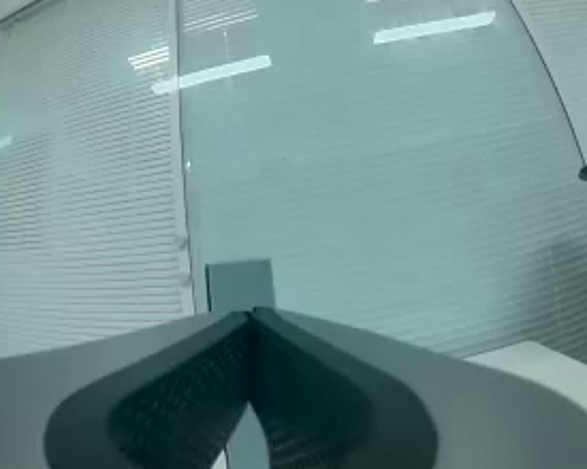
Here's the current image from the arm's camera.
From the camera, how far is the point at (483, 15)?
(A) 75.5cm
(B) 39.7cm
A
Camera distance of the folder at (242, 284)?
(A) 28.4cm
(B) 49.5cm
A
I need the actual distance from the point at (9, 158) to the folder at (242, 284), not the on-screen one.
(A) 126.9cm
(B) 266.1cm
A
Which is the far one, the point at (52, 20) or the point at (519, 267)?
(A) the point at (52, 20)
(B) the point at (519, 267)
A
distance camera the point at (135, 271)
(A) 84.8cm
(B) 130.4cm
A
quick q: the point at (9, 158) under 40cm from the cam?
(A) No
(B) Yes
A
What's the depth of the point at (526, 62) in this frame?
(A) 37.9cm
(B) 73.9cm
B
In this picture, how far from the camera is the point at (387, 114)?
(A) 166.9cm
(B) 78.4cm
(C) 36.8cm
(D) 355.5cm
B
